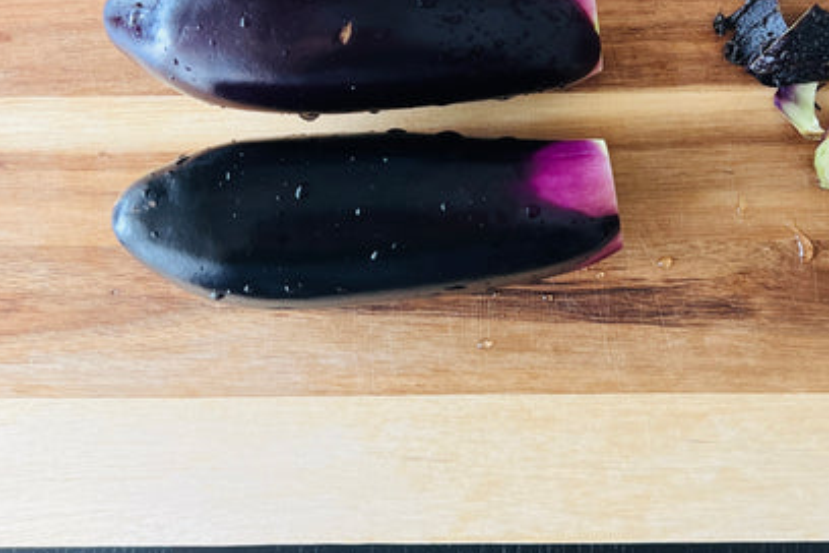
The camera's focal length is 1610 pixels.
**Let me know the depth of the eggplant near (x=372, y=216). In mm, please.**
483 mm

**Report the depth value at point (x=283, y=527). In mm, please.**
515 mm

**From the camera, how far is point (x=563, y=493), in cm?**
51.5 cm

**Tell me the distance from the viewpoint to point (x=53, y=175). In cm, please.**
51.5 cm

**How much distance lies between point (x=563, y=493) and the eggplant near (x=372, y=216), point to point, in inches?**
4.4 in

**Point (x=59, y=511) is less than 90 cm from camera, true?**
Yes

